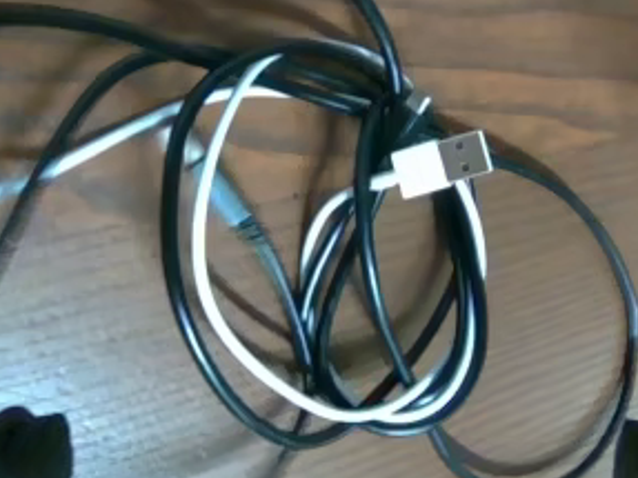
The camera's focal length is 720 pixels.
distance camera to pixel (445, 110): 9.7 inches
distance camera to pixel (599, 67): 11.0 inches
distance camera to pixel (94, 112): 7.6 inches
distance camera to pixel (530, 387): 11.2 inches
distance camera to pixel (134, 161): 7.8 inches
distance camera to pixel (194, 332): 7.7 inches
